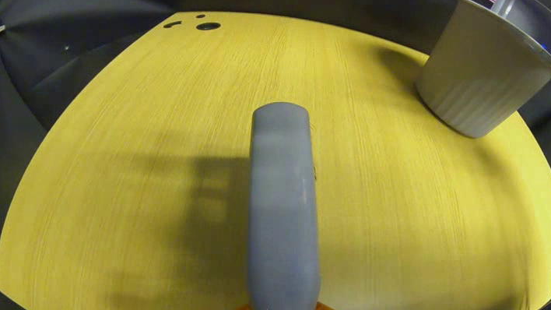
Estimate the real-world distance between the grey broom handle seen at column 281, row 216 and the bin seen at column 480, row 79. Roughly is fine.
Around 400 millimetres
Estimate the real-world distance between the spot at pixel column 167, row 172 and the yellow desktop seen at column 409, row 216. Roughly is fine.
Around 286 millimetres
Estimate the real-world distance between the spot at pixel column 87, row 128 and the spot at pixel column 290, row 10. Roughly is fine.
Around 575 millimetres
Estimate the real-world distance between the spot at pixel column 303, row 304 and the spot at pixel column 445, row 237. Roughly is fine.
Around 256 millimetres
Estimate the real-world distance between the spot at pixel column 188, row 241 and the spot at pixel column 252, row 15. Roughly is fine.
Around 639 millimetres
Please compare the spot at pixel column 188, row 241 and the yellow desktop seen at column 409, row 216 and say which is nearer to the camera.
The spot at pixel column 188, row 241
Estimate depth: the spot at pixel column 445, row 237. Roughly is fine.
Around 243 millimetres
